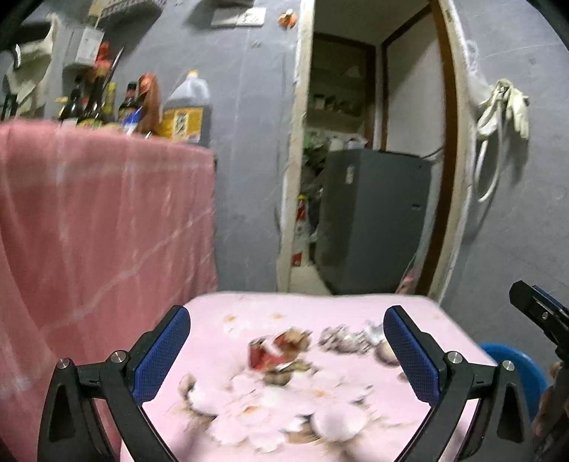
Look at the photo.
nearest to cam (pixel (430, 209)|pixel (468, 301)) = pixel (468, 301)
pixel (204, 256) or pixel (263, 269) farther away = pixel (263, 269)
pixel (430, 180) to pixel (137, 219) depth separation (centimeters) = 90
